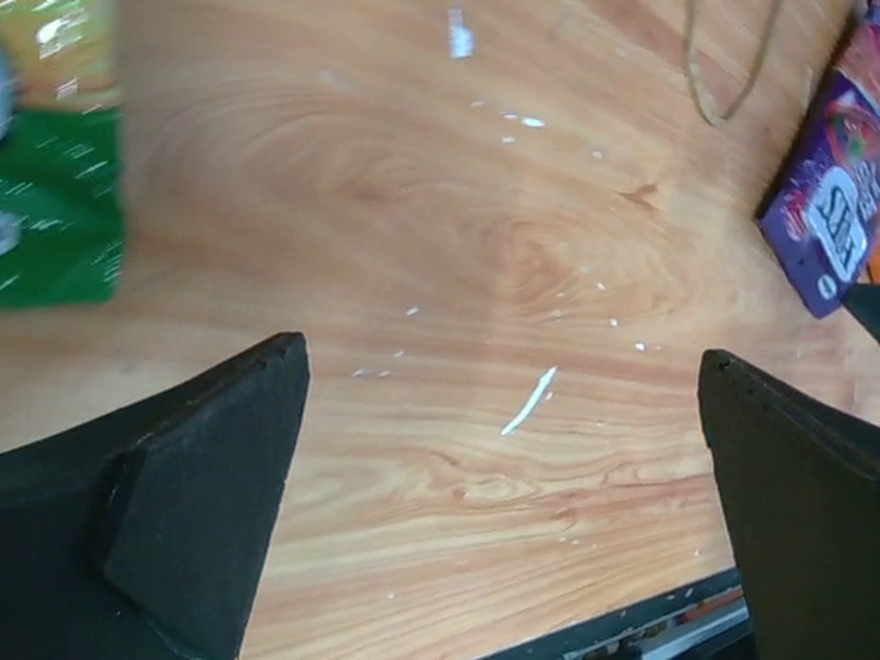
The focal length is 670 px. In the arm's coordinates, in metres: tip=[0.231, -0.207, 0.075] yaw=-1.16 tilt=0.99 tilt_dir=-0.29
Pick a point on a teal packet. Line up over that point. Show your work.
Teal packet: pixel (33, 217)
Where the gripper would land: (339, 305)
Offset right in the picture ~ -0.075 m
Offset up in the picture ~ 0.030 m
Picture right, in the arm's axes = (cos(yaw), sin(yaw)) = (cos(-1.16), sin(-1.16)) = (0.399, -0.917)
Picture up, in the arm's axes = (-sin(yaw), cos(yaw)) = (0.917, 0.399)
Move = offset right * picture right + offset up * picture up = -0.075 * (0.399, -0.917) + 0.030 * (0.917, 0.399) = (-0.002, 0.081) m
Goal = tip + move = (0.231, -0.207) + (-0.002, 0.081) = (0.229, -0.126) m
Length of the move = sqrt((-0.002)**2 + 0.081**2) = 0.081 m
Lined up before the move (within 0.02 m)? 0.081 >= 0.02, so no
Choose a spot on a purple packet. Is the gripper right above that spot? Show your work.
Purple packet: pixel (839, 188)
Where the gripper would land: (339, 305)
Offset right in the picture ~ 0.295 m
Offset up in the picture ~ 0.031 m
Picture right, in the arm's axes = (cos(yaw), sin(yaw)) = (cos(-1.16), sin(-1.16)) = (0.399, -0.917)
Picture up, in the arm's axes = (-sin(yaw), cos(yaw)) = (0.917, 0.399)
Move = offset right * picture right + offset up * picture up = 0.295 * (0.399, -0.917) + 0.031 * (0.917, 0.399) = (0.146, -0.258) m
Goal = tip + move = (0.231, -0.207) + (0.146, -0.258) = (0.377, -0.465) m
Length of the move = sqrt(0.146**2 + (-0.258)**2) = 0.296 m
Lined up (within 0.02 m)? 0.296 >= 0.02, so no
